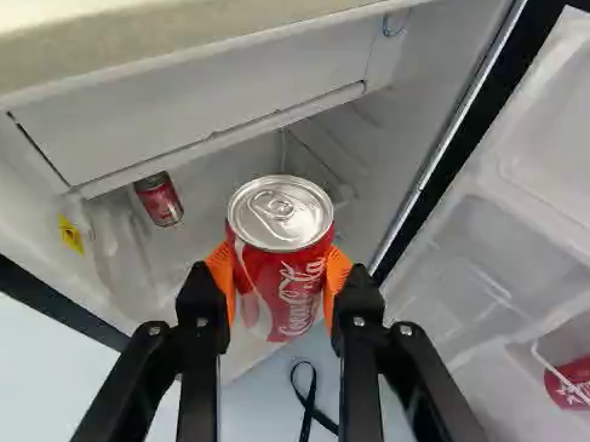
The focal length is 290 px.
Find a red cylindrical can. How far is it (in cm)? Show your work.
Location: (154, 190)
Opposite edges: (144, 207), (175, 194)
Span in the image = sqrt((175 - 144)^2 + (207 - 194)^2) = 34 px
Physical span ≈ 5.3 cm
Distance = focal length * physical span / span in the image = 290 * 5.3 / 34 = 45.2 cm
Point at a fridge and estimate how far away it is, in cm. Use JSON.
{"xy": [458, 81], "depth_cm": 31.3}
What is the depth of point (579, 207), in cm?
26.4
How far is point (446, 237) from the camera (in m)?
0.373
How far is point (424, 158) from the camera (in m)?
0.402
